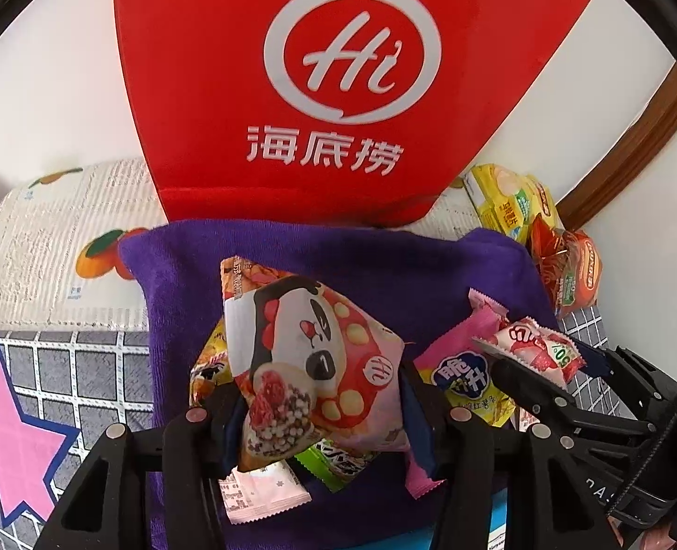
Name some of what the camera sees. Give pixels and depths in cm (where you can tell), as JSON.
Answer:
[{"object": "purple towel", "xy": [380, 270], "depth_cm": 22.0}, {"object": "pink star", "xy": [20, 433]}, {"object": "red paper bag", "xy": [333, 78], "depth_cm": 11.6}, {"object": "pink panda snack bag", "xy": [314, 363], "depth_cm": 8.8}]

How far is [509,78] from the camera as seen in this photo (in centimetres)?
11.4

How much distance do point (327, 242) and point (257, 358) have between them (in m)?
0.131

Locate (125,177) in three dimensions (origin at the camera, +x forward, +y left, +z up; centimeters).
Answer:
(21.6, 21.0, 10.0)

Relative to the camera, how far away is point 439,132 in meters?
0.155

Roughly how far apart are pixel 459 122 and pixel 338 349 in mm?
150

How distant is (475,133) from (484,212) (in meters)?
0.176

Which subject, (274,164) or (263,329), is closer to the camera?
(263,329)

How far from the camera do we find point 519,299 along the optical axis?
0.245 meters

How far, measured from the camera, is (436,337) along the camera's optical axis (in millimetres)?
218

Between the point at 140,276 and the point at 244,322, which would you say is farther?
the point at 140,276

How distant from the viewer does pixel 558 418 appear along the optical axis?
86 mm

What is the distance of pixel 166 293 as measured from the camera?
0.150m

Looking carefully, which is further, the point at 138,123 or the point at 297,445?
the point at 138,123

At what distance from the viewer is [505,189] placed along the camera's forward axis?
286 mm

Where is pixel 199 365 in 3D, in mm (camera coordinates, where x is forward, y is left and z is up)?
(110, 60, -39)

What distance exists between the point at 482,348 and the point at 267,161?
0.172 meters

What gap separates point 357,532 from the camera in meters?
0.119
